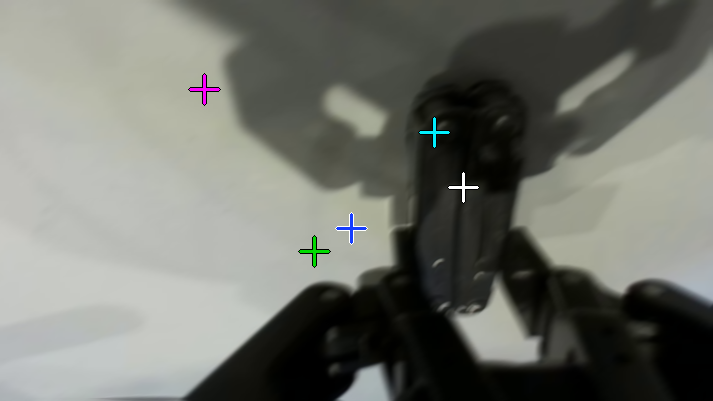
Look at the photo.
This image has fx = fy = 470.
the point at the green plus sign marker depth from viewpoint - 19.2 centimetres
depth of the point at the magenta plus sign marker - 12.9 centimetres
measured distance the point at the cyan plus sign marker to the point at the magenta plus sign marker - 6.3 centimetres
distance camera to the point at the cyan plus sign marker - 12.8 centimetres
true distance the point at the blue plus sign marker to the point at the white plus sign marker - 6.0 centimetres
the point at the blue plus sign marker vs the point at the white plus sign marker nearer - the point at the white plus sign marker
